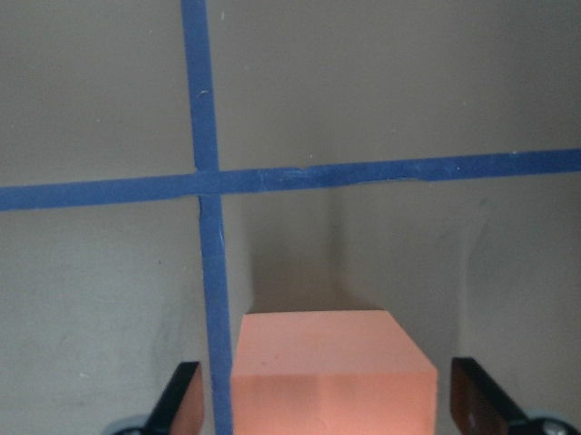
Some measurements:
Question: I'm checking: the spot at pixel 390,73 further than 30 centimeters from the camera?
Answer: no

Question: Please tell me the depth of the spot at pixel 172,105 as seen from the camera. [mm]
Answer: 174 millimeters

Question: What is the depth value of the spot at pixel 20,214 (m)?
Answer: 0.177 meters

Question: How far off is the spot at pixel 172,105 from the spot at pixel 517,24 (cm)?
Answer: 14.8 centimeters

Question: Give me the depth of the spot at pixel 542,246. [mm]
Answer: 183 millimeters

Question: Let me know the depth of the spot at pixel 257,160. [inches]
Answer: 7.0 inches

